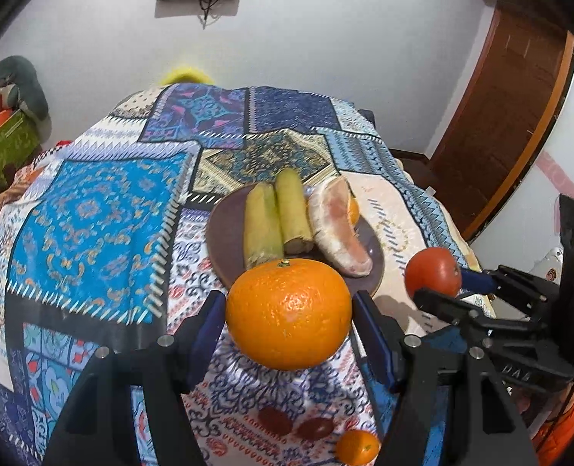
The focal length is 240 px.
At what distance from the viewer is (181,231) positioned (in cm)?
23.7

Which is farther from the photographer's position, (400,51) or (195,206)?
(400,51)

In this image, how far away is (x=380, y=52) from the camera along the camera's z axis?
3.532 ft

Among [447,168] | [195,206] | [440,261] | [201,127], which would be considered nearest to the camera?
[440,261]

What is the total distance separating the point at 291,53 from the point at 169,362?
1394mm

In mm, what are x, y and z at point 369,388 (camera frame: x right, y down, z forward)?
(72, 138, 165)

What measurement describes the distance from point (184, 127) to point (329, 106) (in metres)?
0.354

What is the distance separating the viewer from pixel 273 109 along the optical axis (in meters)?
0.485

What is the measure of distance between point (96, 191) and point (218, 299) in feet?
0.881

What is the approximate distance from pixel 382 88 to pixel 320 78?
485 mm

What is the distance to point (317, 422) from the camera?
0.134 metres

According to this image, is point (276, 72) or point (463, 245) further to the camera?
point (276, 72)

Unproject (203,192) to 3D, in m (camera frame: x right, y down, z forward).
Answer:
(-0.110, -0.053, 0.294)

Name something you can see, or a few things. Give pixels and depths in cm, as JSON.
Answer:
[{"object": "plate", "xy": [223, 232], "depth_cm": 23.4}, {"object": "orange", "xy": [353, 211], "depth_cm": 25.5}]

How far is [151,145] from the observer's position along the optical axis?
331mm

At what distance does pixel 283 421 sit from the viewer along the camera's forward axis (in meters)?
0.135

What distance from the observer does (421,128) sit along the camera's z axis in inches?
66.14

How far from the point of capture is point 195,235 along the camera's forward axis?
23.9 cm
